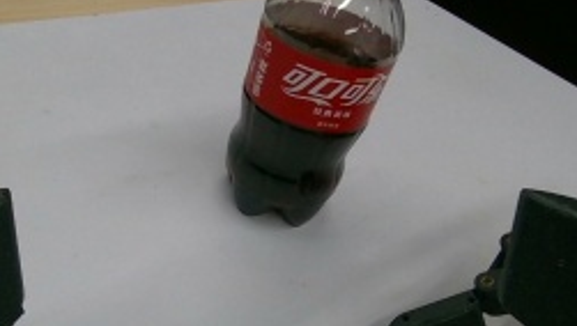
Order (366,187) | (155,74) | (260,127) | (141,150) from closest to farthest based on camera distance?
(260,127) < (141,150) < (366,187) < (155,74)

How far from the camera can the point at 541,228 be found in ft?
0.29

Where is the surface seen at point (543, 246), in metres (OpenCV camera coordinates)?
(0.042, 0.014, 0.088)

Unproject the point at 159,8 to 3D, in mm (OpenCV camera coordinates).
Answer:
(-114, -136, 437)

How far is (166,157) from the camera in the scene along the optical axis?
27.7 cm

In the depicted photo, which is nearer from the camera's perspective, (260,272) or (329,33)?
(329,33)

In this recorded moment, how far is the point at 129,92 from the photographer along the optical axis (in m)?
0.31

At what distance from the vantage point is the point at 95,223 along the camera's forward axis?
226 mm

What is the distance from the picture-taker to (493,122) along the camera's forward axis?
16.74 inches

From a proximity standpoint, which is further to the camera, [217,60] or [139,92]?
[217,60]

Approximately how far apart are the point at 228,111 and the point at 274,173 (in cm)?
10.6

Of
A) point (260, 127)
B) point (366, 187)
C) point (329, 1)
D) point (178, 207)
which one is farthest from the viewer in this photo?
point (366, 187)

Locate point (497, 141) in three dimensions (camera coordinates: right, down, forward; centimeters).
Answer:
(15.8, -1.6, 40.5)

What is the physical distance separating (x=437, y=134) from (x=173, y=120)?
0.648ft

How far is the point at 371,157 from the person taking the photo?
338mm

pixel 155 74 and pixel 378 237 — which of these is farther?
pixel 155 74

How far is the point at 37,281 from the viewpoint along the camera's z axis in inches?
7.62

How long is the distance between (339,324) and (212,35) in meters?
0.27

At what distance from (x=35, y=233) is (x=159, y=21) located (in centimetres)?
23.9

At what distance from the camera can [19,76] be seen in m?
0.29

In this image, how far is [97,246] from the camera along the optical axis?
0.22 metres

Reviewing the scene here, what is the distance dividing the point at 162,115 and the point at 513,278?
0.25 metres

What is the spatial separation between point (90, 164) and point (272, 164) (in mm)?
100
